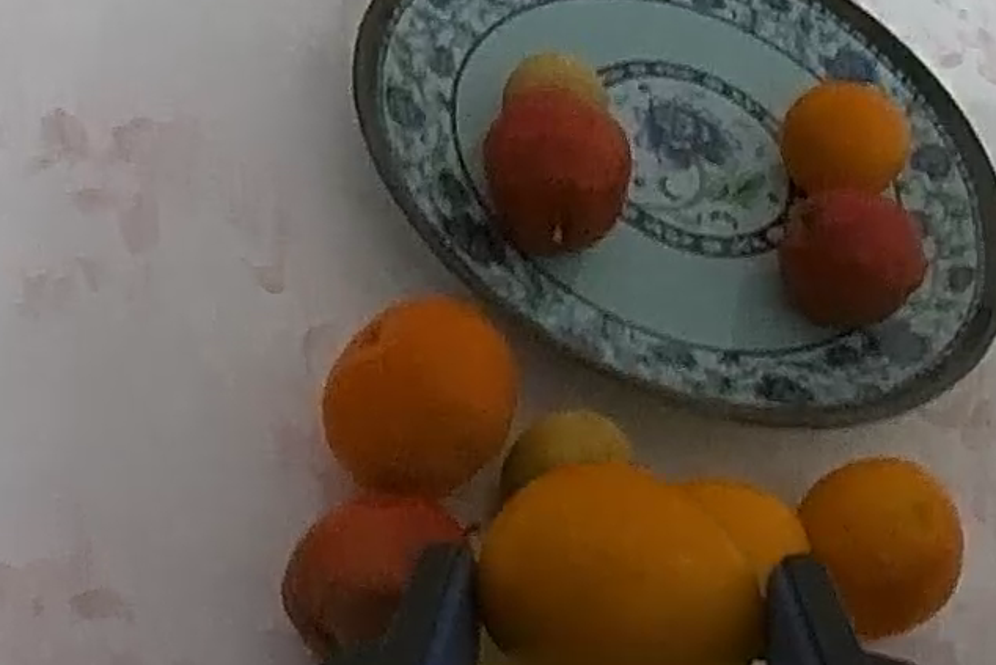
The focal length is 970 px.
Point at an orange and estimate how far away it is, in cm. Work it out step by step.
Position in the image: (421, 392)
Opposite edges: (343, 466), (499, 332)
Size in the image = sqrt((499 - 343)**2 + (466 - 332)**2) = 206 px
Actual size ~ 3.5 cm
Distance from the camera = focal length * actual size / size in the image = 970 * 3.5 / 206 = 16.5 cm
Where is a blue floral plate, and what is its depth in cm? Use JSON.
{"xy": [701, 30], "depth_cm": 27.5}
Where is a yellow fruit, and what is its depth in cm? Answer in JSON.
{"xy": [615, 590], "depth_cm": 10.7}
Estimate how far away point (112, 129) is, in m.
0.197
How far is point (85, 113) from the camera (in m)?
0.197
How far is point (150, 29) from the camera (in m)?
0.218
